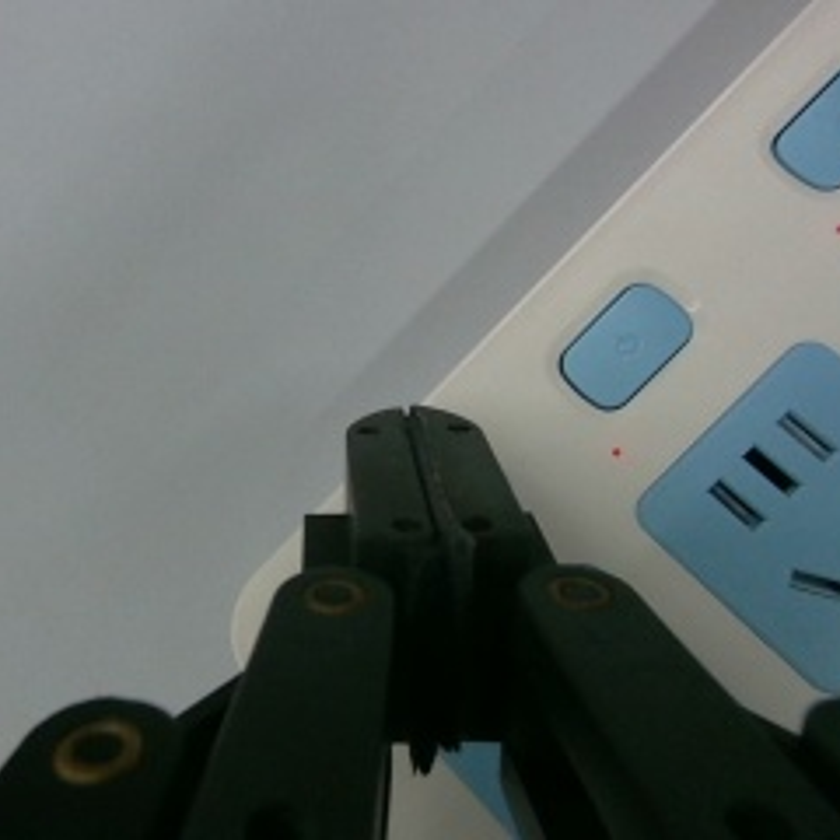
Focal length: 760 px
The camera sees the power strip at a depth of 10.1 centimeters.
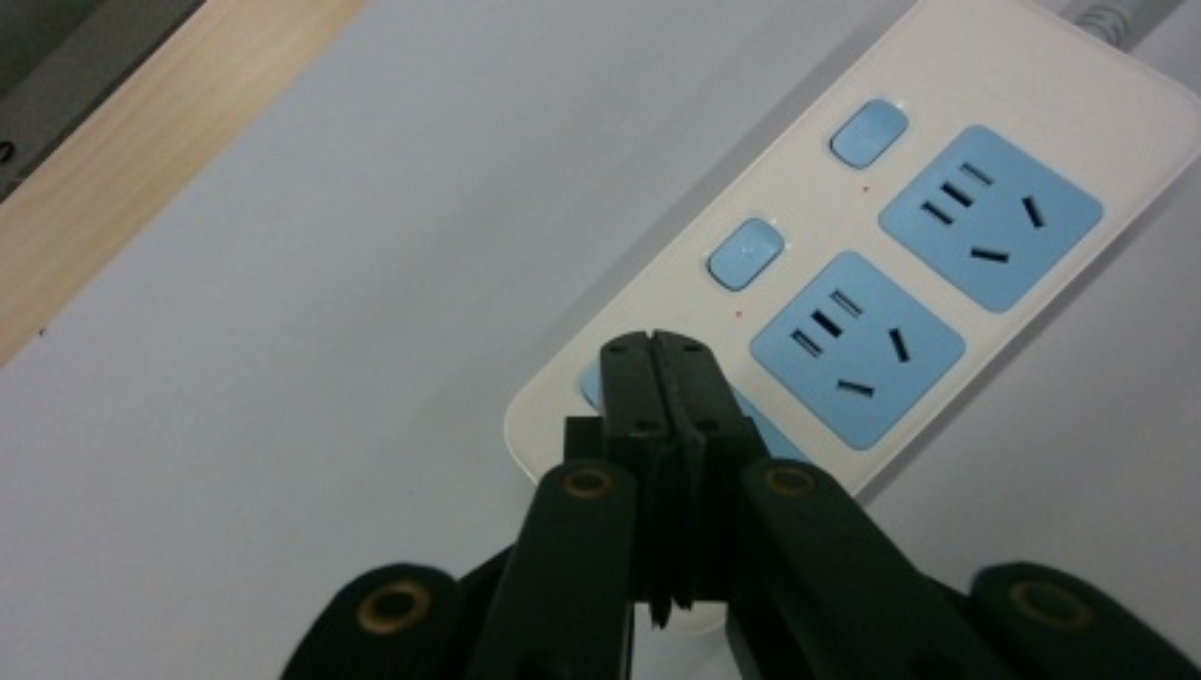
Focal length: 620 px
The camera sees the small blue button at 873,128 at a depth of 14.7 centimeters.
